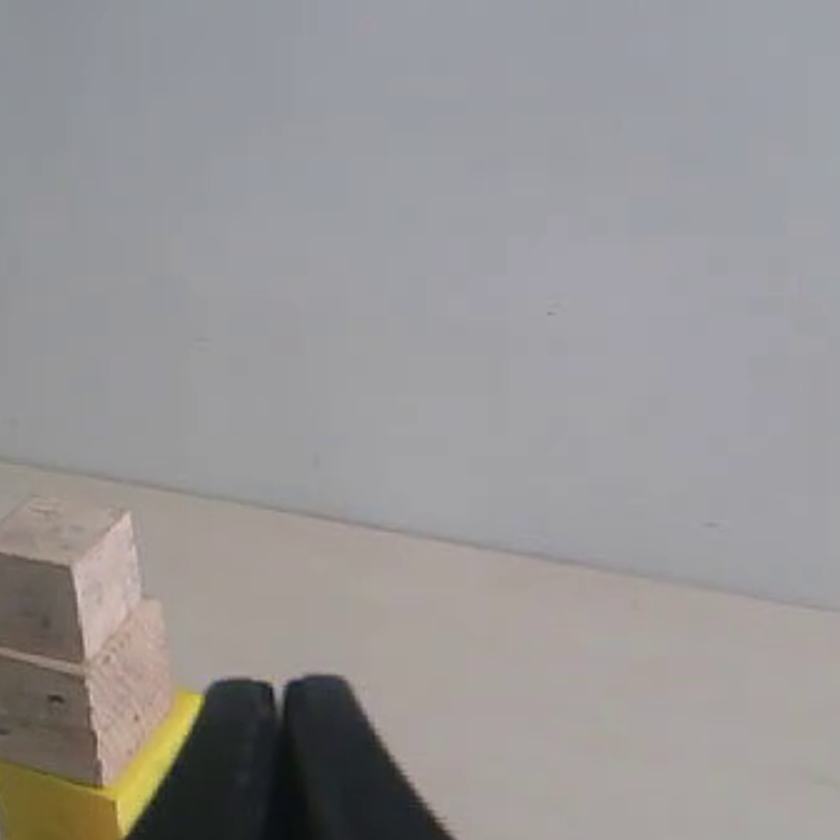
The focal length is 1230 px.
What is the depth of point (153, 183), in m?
0.786
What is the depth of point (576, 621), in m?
0.717
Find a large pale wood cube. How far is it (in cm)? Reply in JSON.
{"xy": [58, 563], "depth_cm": 39.6}
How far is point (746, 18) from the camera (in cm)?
58.8
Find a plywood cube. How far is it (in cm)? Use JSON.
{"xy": [76, 723], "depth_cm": 41.8}
